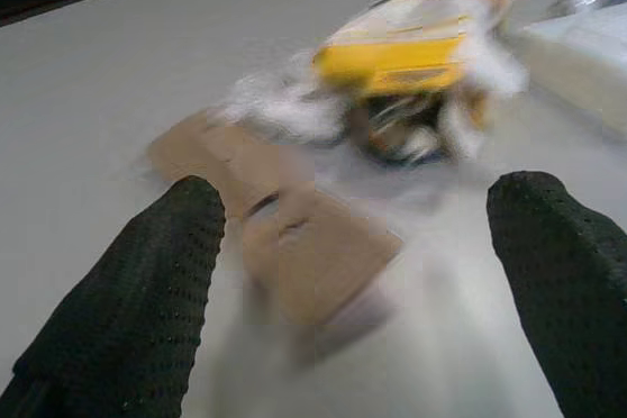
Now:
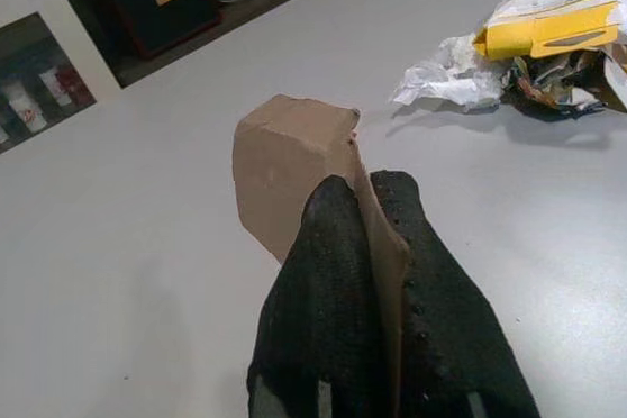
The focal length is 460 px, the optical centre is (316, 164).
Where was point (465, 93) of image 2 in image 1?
[302, 121]
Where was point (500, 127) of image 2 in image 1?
[333, 168]
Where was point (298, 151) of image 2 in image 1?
out of view
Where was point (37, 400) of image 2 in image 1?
out of view
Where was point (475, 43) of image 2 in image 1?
[314, 61]
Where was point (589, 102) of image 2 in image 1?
[428, 150]
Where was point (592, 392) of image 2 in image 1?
out of view
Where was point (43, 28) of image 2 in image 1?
out of view
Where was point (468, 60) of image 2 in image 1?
[313, 79]
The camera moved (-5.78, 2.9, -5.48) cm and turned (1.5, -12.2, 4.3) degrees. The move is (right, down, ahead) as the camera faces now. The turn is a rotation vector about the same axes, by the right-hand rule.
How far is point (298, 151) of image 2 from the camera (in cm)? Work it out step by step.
In image 1: out of view, so can't triangulate
Depth by eye: about 12.3 cm
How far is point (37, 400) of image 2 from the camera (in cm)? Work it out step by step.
In image 1: out of view, so can't triangulate
Depth by eye: about 22.8 cm
